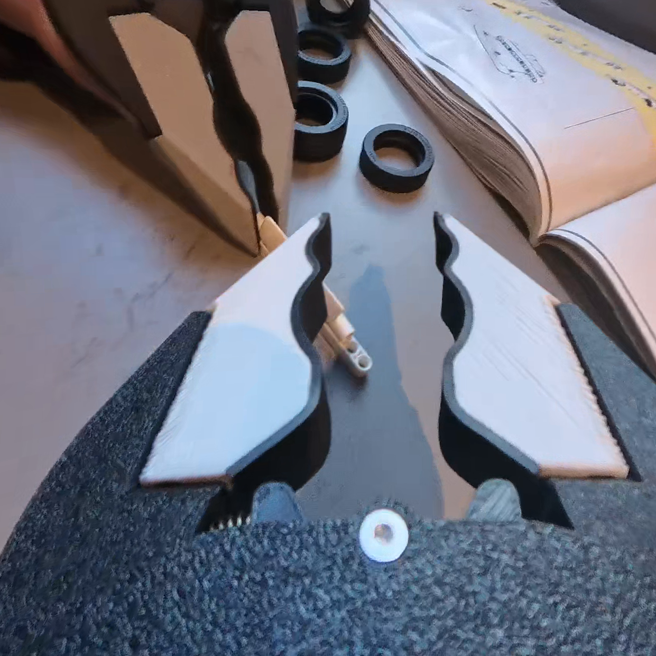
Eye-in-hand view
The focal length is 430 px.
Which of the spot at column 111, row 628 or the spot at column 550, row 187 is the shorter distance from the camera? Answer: spot at column 111, row 628
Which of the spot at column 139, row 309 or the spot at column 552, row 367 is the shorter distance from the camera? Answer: spot at column 552, row 367
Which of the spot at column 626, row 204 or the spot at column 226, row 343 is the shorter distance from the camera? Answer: spot at column 226, row 343
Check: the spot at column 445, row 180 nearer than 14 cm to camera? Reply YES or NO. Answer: NO
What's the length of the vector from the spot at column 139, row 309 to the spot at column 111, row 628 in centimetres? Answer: 15.7
